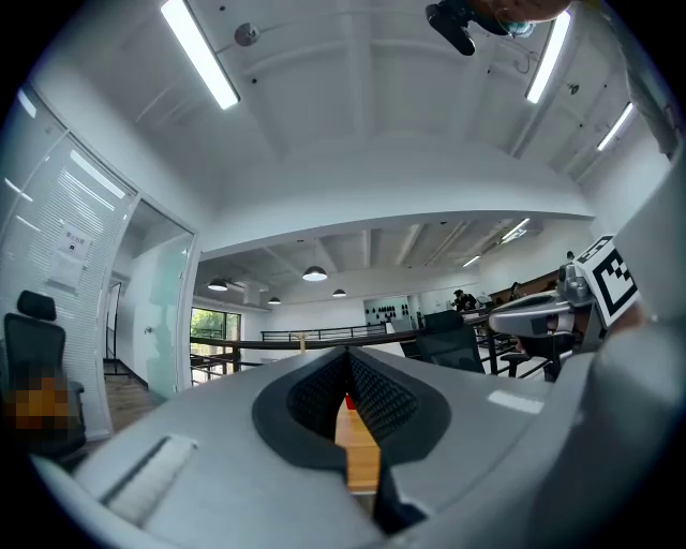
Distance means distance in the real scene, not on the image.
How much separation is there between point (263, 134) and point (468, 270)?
8889 millimetres

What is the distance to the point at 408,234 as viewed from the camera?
4882 mm

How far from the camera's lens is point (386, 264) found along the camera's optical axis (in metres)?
6.975

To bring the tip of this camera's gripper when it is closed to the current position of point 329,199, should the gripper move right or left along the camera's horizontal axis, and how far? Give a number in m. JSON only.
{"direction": "left", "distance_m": 0.187}

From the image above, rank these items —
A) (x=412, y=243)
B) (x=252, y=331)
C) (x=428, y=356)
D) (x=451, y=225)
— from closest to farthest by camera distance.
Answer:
(x=428, y=356) → (x=451, y=225) → (x=412, y=243) → (x=252, y=331)

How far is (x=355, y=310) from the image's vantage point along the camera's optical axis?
7.009 m

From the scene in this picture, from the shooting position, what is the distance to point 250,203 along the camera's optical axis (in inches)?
78.37

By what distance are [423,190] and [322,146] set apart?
1705 mm

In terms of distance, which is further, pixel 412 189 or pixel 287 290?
pixel 287 290

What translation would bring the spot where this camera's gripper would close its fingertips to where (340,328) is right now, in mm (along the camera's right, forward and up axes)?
(-214, 6678, -2522)

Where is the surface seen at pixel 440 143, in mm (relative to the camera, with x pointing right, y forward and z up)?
(1473, 1904, 1969)

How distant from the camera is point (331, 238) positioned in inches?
185.37

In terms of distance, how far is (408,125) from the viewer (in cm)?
188.0

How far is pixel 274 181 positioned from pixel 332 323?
6121 millimetres

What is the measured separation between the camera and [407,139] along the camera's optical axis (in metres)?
1.993

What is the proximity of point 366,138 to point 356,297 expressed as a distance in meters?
5.970

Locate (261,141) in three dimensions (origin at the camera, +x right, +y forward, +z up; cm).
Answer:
(-120.0, 178.5, 184.2)

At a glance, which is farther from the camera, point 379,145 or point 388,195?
point 379,145

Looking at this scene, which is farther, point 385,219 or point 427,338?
point 385,219

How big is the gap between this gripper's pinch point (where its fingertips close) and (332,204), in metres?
1.831

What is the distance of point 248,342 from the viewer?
1.440 m

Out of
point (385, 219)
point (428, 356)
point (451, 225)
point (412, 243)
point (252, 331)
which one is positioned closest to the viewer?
point (428, 356)

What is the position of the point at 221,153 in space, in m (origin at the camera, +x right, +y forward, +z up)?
(-1.884, 1.776, 1.770)

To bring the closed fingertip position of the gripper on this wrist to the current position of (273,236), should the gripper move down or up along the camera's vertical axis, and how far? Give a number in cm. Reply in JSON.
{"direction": "up", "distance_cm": 43.7}

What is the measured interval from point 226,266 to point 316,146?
4937 mm

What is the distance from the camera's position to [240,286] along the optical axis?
4.556 m

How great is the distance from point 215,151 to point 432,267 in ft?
26.949
